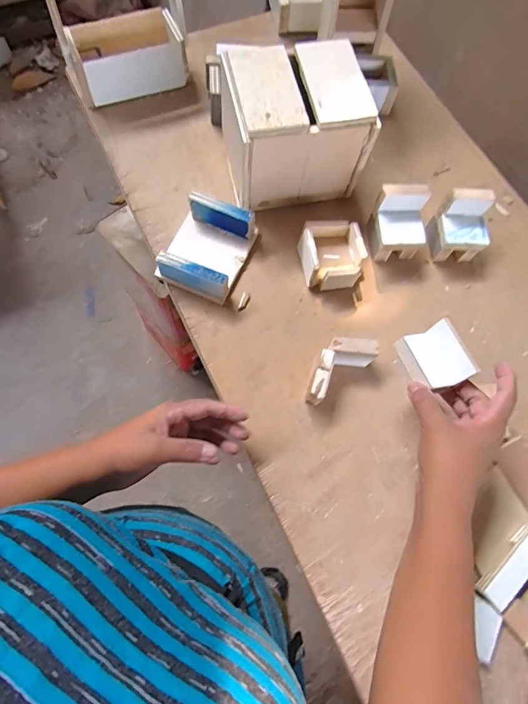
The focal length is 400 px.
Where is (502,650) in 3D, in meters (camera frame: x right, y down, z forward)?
(0.242, 0.302, 0.407)

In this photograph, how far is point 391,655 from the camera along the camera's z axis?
0.311 metres

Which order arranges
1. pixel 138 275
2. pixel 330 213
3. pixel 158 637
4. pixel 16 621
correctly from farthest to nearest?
pixel 138 275 → pixel 330 213 → pixel 158 637 → pixel 16 621

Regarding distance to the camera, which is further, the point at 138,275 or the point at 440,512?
the point at 138,275

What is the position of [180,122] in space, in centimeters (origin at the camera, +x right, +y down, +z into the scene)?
(-12.7, -34.7, 60.9)

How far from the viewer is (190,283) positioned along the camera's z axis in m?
0.490

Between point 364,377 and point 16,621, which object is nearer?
point 16,621

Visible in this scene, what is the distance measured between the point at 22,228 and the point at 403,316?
1393 millimetres

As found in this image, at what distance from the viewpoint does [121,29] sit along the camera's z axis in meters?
0.592

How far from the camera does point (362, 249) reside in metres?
0.504

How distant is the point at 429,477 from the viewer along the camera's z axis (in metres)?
0.346

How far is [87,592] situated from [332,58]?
1.895 ft

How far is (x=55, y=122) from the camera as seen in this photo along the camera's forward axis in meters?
1.530

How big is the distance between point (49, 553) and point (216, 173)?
0.506 metres

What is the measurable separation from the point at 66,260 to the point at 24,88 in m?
0.820

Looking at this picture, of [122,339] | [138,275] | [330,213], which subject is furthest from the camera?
[122,339]

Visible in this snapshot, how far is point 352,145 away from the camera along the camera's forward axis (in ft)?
1.567

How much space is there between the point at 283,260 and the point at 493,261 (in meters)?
0.293

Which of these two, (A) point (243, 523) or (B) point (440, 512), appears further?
(A) point (243, 523)

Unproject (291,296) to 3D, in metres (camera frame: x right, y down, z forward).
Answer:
(0.036, -0.072, 0.526)

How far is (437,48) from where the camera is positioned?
31.43 inches

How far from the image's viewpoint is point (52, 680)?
0.607 ft

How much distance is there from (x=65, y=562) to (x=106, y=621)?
42mm
